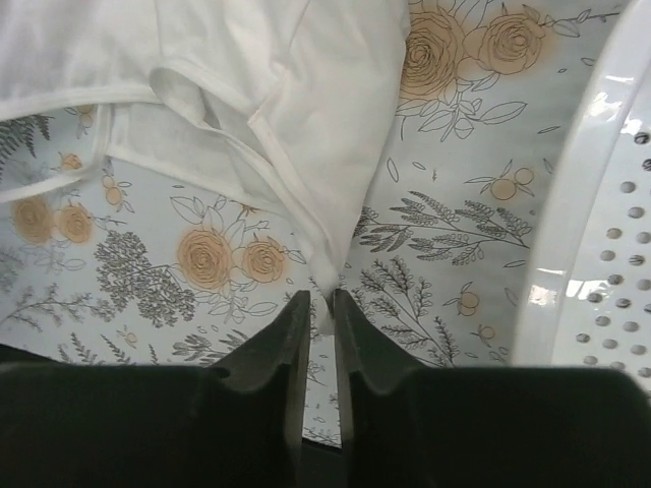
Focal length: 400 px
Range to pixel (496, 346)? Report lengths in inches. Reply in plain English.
Pixel (496, 346) lies at roughly 8.4 in from the camera.
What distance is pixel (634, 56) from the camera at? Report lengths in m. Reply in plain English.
Seen from the camera, pixel (634, 56) lies at a depth of 0.102 m.
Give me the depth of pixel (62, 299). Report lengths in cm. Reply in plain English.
The distance between the lens and pixel (62, 299) is 30.0 cm.
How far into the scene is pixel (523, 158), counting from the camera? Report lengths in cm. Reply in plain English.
Pixel (523, 158) sits 19.1 cm from the camera.
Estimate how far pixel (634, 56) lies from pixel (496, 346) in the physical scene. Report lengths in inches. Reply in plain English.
The 3D distance between pixel (496, 346) and pixel (634, 56) comes to 6.0 in.
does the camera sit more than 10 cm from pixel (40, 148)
Yes
